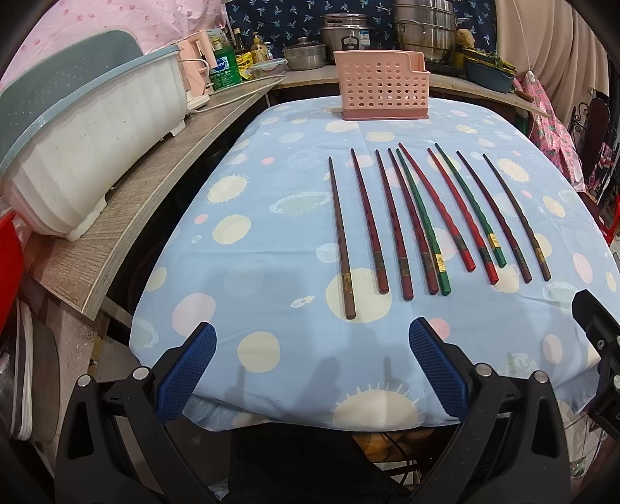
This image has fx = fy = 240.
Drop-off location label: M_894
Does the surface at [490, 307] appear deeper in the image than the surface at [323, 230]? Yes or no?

No.

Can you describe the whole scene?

A row of chopsticks in brown, red and green is laid out on a table with a light blue spotted cloth. A pink plastic basket stands behind them, and counters around the table hold metal pots, bottles and a large white tub. Black gripper parts with blue pads reach in from the bottom edge.

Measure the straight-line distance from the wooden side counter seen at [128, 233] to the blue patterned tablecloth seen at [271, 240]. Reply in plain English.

~16.4 cm

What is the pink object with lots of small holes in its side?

It is a plastic basket.

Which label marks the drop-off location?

The drop-off location is labelled M_894.

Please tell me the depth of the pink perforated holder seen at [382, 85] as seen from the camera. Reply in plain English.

It's 35.8 cm away.

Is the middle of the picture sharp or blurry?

Fairly sharp

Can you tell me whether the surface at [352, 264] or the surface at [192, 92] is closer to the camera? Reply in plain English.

The surface at [352, 264] is in front.

